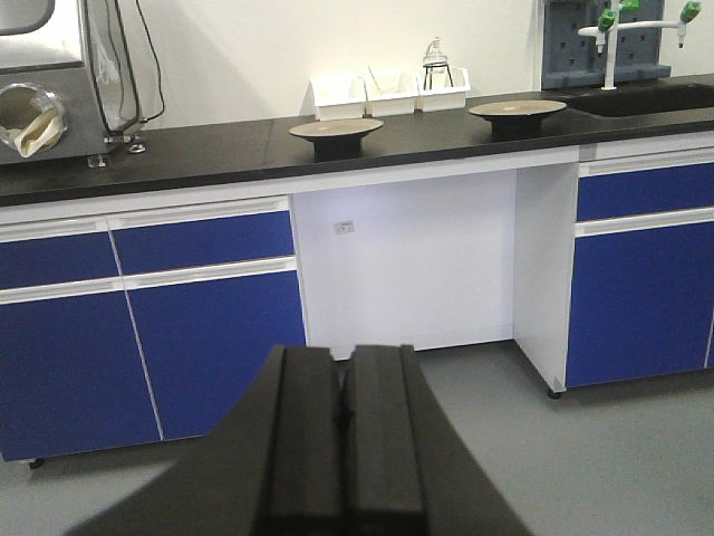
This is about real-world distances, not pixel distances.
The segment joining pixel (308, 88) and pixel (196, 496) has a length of 1.9 meters.
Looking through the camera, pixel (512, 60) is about 1.9 meters away.
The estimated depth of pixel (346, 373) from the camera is 0.1 meters.
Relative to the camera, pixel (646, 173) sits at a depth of 1.3 meters.
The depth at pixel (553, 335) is 1.5 meters.
